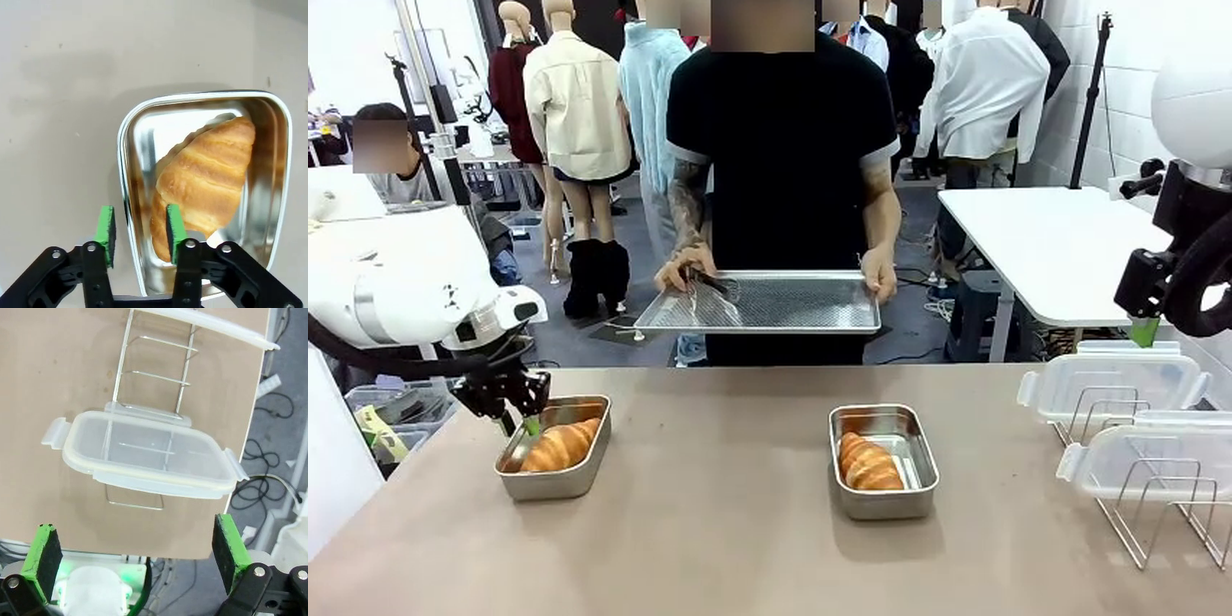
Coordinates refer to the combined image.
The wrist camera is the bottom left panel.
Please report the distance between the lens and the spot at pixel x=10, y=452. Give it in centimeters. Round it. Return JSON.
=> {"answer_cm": 36}
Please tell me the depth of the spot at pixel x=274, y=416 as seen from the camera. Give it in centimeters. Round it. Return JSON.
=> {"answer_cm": 145}
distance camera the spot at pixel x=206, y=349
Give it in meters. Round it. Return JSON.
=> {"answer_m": 0.39}
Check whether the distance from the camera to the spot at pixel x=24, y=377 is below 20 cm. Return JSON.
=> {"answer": false}
